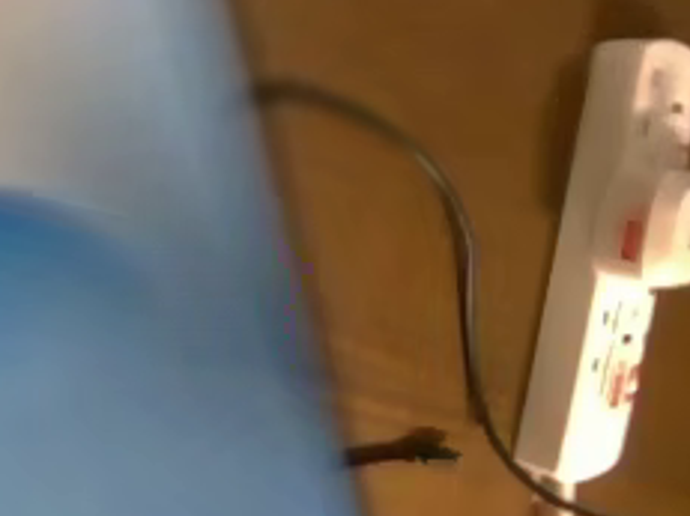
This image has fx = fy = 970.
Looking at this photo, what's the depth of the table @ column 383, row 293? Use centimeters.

The camera is 41.4 centimeters from the table @ column 383, row 293.

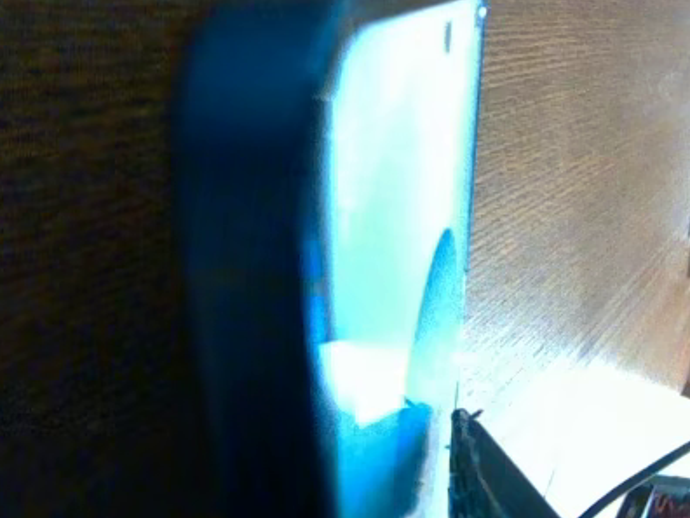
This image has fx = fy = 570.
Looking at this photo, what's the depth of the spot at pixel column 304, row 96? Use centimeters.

The camera is 5.4 centimeters from the spot at pixel column 304, row 96.

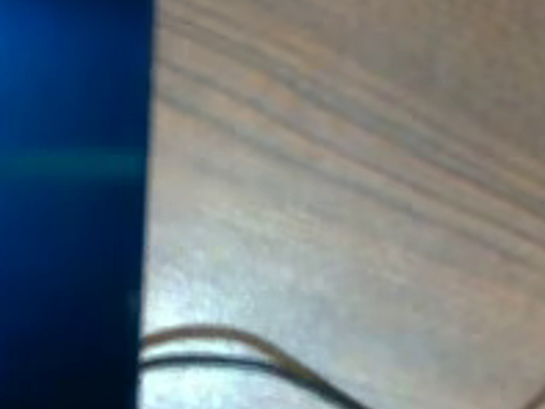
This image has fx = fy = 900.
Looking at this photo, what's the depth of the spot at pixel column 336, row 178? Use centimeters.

The camera is 31.4 centimeters from the spot at pixel column 336, row 178.

